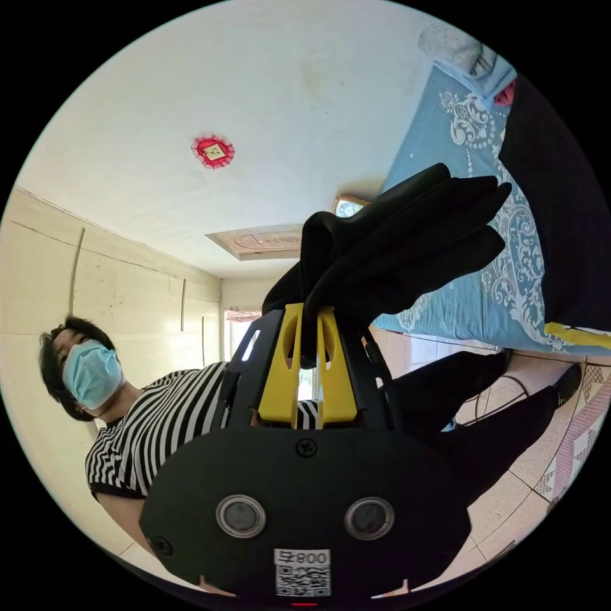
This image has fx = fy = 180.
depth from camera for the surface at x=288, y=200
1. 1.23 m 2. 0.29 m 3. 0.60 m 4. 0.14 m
1
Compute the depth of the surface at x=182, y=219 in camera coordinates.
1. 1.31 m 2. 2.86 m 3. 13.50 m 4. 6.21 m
1
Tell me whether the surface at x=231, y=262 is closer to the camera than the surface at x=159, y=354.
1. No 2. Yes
1
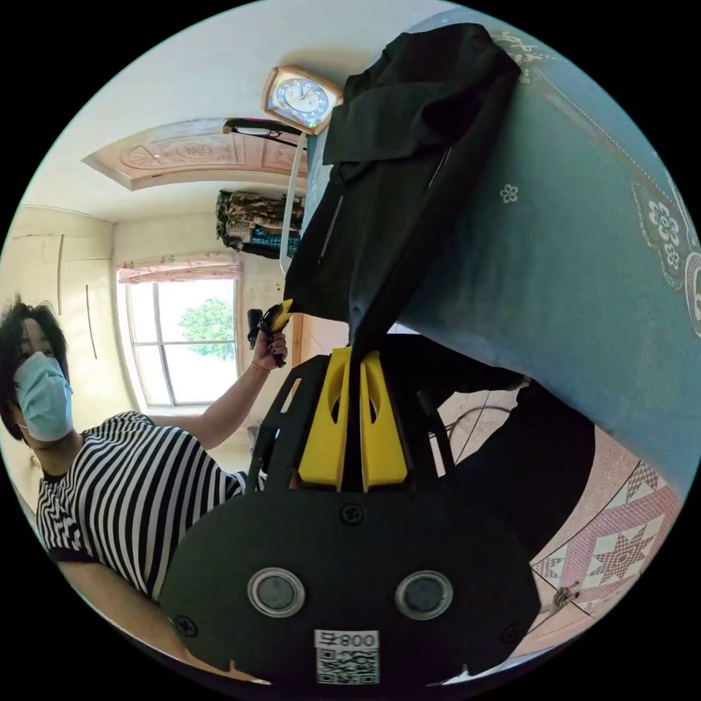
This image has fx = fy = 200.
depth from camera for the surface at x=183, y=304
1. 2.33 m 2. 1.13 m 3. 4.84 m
1
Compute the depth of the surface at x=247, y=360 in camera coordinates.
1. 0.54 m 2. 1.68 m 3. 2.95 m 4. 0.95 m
3
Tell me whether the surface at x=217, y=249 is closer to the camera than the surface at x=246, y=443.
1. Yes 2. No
1
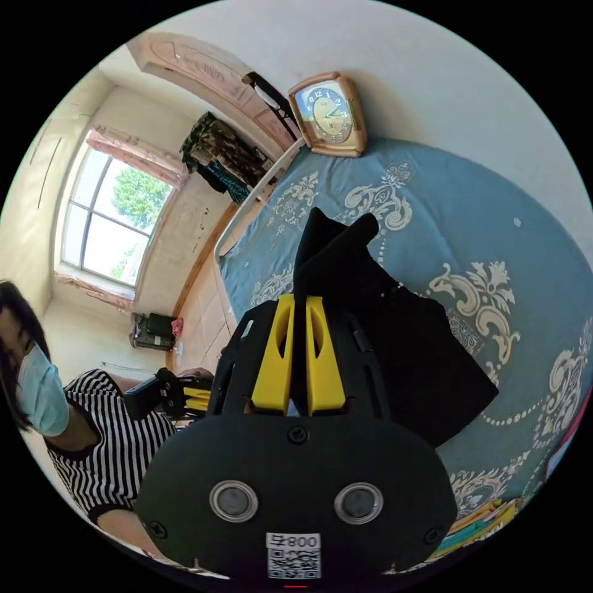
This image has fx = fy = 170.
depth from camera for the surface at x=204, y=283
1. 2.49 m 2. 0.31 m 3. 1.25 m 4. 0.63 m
1
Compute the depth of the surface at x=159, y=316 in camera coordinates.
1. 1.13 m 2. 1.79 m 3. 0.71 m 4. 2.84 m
4
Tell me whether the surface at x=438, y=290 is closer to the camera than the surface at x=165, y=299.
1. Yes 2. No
1
